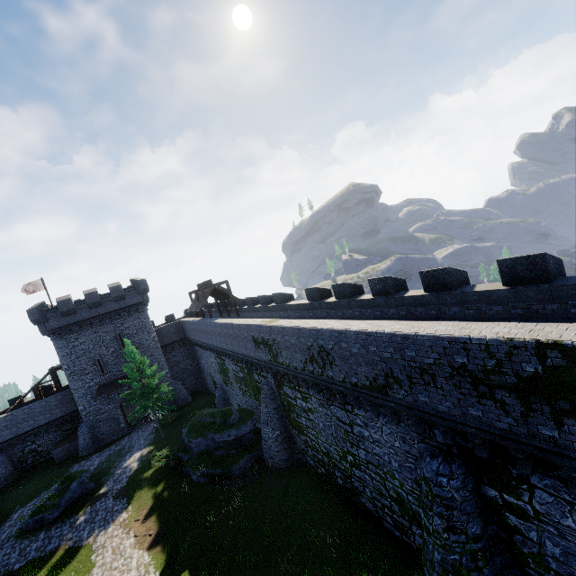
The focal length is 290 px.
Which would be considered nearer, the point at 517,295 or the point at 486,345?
the point at 486,345

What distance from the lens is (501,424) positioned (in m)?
7.09

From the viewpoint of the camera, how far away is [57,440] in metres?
33.8

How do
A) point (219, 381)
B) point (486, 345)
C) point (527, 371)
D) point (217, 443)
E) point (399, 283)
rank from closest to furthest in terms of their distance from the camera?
point (527, 371) < point (486, 345) < point (399, 283) < point (217, 443) < point (219, 381)

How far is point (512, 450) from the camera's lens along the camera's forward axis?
23.7 feet

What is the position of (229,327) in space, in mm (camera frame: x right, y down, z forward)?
(-4679, 3107, 22859)

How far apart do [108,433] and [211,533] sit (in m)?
23.7

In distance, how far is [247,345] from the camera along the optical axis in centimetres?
2050

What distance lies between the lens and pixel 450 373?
7840 mm

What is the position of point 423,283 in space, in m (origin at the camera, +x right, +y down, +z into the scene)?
(5.87, -0.18, 12.48)

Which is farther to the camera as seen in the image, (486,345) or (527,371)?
(486,345)

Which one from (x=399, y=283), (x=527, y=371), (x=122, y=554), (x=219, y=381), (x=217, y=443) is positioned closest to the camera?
(x=527, y=371)

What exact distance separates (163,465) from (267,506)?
10940 millimetres

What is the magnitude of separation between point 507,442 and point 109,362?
3816cm

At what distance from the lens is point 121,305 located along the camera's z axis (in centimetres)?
3475

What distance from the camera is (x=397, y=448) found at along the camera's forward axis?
37.3 feet

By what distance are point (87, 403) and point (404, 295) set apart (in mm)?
36520

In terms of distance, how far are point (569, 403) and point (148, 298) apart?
38.7 metres

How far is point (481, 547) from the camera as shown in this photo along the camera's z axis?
8.55 m

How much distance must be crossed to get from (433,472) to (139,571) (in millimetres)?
16624

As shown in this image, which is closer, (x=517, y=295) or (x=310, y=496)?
(x=517, y=295)

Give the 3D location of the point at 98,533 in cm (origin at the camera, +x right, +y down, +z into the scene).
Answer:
(-1256, 1626, 1909)

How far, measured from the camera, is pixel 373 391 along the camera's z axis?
10.7 m
